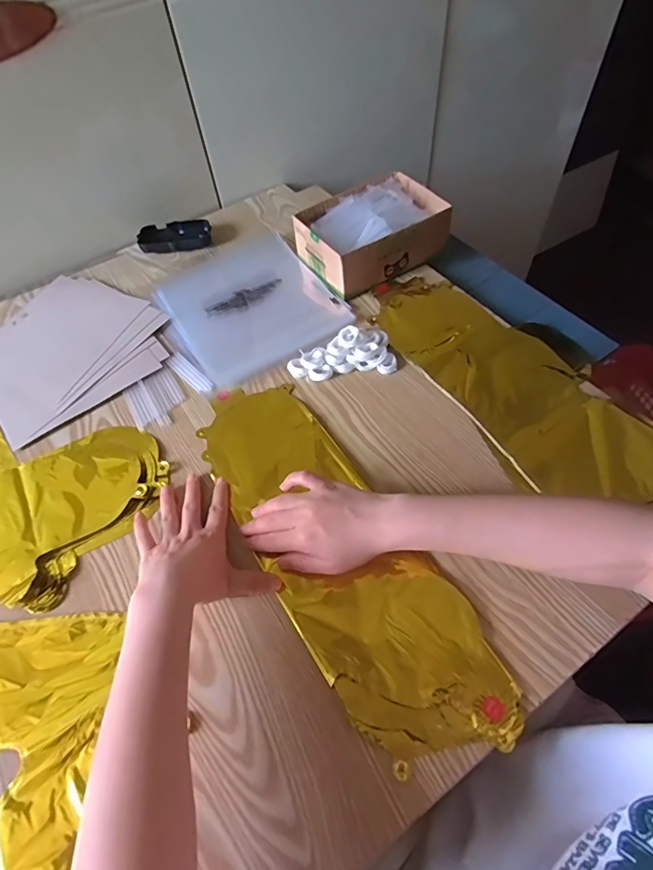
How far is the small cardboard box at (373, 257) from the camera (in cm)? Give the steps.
Edges: (307, 267), (446, 200)
Real size ≈ 21.3 cm
Apparent size = √((446 − 307)² + (267 − 200)²) = 154 px
Focal length ≈ 460 px
Distance = focal length × real size ÷ apparent size = 460 × 21.3 ÷ 154 = 63.6 cm
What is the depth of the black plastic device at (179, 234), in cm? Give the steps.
Edges: (136, 240), (211, 233)
Real size ≈ 11.6 cm
Apparent size = √((211 − 136)² + (240 − 233)²) = 75 px
Distance = focal length × real size ÷ apparent size = 460 × 11.6 ÷ 75 = 71.1 cm
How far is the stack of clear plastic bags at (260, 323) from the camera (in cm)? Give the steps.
Edges: (186, 343), (315, 274)
Real size ≈ 20.1 cm
Apparent size = √((315 − 186)² + (343 − 274)²) = 146 px
Distance = focal length × real size ÷ apparent size = 460 × 20.1 ÷ 146 = 63.3 cm
